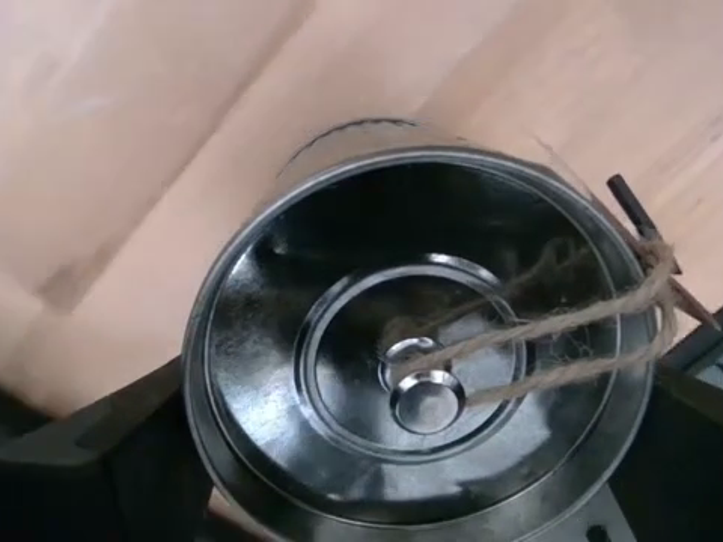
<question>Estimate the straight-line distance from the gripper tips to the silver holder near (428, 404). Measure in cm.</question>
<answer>I'd put it at 3.3 cm.</answer>
